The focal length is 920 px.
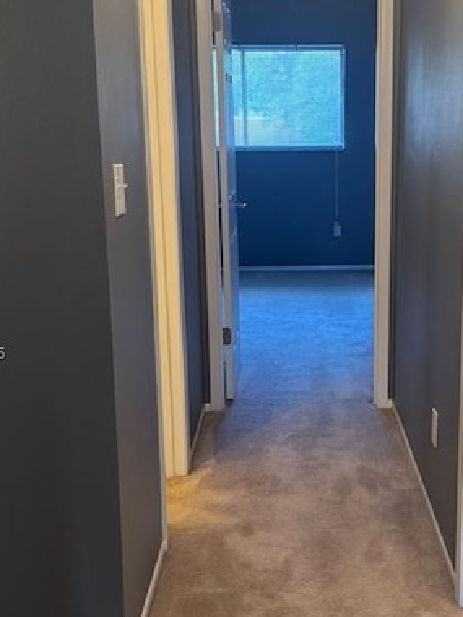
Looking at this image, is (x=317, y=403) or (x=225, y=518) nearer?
(x=225, y=518)

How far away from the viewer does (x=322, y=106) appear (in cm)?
848

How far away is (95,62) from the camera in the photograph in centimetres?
218

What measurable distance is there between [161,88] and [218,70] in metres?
1.04

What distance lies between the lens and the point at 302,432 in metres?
4.26

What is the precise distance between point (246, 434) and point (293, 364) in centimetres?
129

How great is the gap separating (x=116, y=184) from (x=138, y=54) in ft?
1.82

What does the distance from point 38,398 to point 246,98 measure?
656cm

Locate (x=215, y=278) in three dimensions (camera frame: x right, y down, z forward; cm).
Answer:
(-7, -14, 453)

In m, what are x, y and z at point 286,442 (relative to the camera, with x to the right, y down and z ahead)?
(0.25, 0.61, 4.14)

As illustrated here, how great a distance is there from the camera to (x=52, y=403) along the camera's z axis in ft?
7.59

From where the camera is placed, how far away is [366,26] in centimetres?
822

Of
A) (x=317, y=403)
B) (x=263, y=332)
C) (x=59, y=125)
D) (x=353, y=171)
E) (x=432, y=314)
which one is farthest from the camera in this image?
(x=353, y=171)

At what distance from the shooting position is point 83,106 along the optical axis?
2.19m

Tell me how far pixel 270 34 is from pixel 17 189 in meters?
6.48

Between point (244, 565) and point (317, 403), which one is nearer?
point (244, 565)

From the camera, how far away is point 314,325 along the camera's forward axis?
21.5 ft

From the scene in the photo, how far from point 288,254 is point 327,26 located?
2066 millimetres

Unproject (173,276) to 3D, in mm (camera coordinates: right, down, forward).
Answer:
(-222, -120, 3635)

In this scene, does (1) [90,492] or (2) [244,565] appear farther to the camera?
(2) [244,565]

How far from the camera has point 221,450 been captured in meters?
4.08

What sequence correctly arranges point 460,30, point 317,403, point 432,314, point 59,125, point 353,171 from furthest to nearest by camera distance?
1. point 353,171
2. point 317,403
3. point 432,314
4. point 460,30
5. point 59,125

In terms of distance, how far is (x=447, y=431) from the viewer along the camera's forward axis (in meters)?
2.89
